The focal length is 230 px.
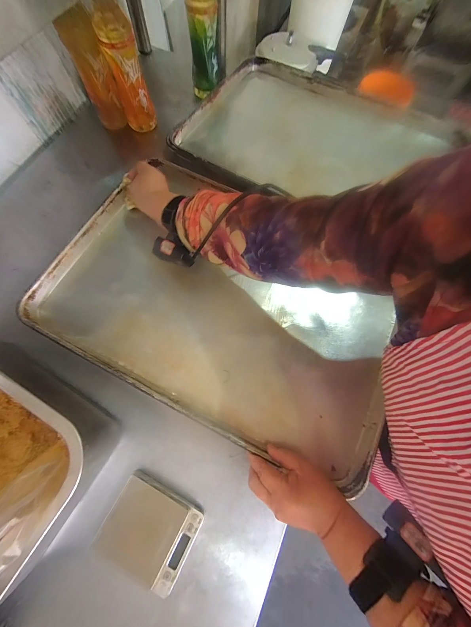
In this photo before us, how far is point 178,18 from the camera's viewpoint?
0.709 m

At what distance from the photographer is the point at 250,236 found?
26.4 cm

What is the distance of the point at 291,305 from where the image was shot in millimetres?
412

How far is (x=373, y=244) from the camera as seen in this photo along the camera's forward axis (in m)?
0.174

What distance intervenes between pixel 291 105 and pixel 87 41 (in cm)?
46.9

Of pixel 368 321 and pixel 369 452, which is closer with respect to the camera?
pixel 369 452

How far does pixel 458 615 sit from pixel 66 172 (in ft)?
2.952

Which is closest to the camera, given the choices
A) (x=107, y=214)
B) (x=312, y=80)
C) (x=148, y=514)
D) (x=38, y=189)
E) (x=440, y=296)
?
(x=440, y=296)

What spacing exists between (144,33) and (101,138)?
1.038 feet

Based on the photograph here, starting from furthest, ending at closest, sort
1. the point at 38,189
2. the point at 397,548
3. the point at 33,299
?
the point at 38,189 > the point at 33,299 > the point at 397,548

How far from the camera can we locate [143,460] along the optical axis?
0.360 meters

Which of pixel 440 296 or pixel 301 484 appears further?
pixel 301 484

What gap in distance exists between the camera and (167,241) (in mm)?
363

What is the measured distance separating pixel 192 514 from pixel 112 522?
111 mm

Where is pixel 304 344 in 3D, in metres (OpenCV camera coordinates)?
(0.121, 0.055, 0.398)

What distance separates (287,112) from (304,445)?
2.602ft

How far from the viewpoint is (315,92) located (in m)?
0.614

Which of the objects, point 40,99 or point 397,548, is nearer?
point 397,548

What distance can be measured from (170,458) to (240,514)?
132mm

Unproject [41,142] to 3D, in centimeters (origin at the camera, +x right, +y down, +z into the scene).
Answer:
(-47.4, -41.8, 55.3)

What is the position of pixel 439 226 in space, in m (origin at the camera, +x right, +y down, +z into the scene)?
(0.124, -0.053, 0.138)

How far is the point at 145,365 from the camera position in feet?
1.239

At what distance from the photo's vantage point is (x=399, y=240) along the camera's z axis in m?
0.159
